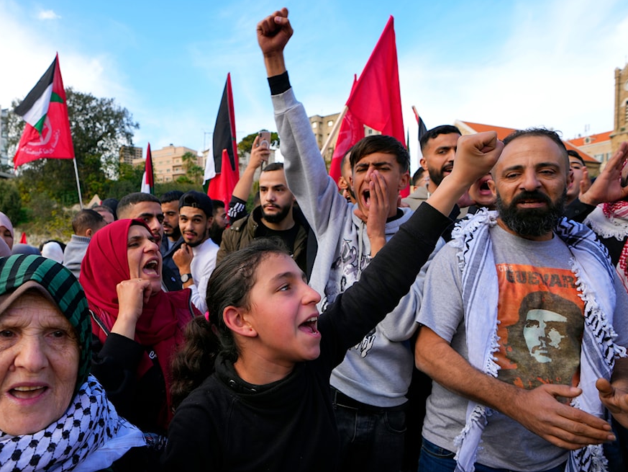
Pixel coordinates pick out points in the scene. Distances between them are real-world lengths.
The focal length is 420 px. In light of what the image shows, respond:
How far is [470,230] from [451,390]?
2.45 feet

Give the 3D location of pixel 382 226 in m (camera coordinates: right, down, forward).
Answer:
(0.35, -0.05, 2.11)

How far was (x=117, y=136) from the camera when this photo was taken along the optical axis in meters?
39.4

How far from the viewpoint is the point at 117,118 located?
38.8 m

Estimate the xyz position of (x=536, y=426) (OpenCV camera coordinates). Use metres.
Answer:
(0.81, 0.70, 1.51)

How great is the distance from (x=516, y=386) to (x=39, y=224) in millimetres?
34558

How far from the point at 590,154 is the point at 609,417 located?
229ft

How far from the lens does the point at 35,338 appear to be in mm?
1213

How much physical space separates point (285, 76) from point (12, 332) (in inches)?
63.6

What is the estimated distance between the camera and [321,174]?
7.95 ft

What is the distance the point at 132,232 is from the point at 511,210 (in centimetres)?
204

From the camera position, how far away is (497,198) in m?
2.07

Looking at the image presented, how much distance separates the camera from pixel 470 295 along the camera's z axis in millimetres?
1828

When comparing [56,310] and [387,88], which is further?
[387,88]

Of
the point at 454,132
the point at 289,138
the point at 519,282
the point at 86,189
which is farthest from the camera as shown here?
the point at 86,189

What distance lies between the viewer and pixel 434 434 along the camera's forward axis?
75.8 inches

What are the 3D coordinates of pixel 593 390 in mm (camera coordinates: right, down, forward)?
(1182, 653, 1735)

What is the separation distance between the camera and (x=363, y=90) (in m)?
4.64

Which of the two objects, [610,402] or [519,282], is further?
[519,282]

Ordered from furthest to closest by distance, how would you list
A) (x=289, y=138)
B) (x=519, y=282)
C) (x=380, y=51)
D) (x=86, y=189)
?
1. (x=86, y=189)
2. (x=380, y=51)
3. (x=289, y=138)
4. (x=519, y=282)

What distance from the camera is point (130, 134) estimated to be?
131 ft

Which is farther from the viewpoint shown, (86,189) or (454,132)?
(86,189)

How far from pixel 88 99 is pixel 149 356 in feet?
138
